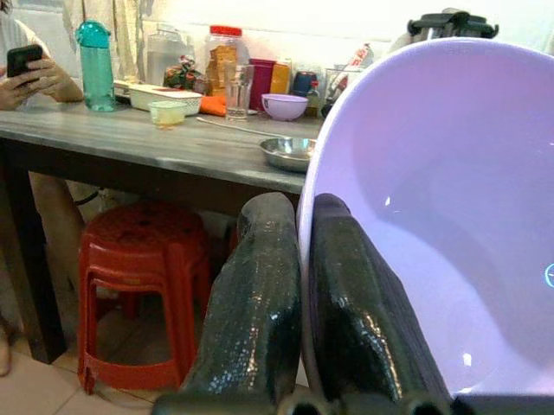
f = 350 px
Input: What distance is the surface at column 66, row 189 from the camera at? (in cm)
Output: Roughly 93.8 centimeters.
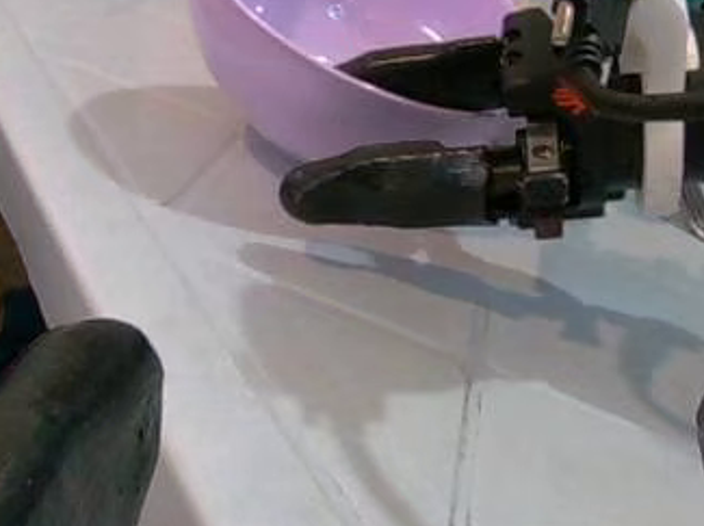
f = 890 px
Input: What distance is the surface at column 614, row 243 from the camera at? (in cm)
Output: Roughly 35.8 centimeters.
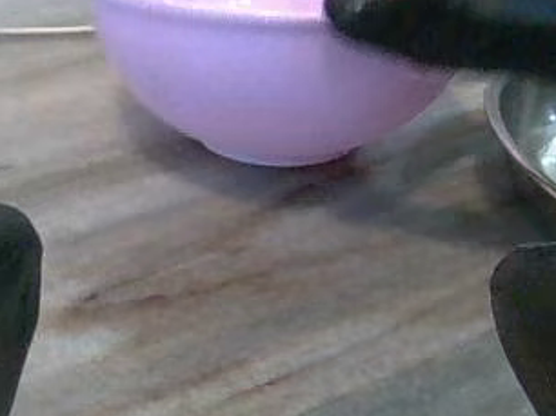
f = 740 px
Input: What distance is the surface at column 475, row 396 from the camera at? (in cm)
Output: Roughly 18.6 centimeters.
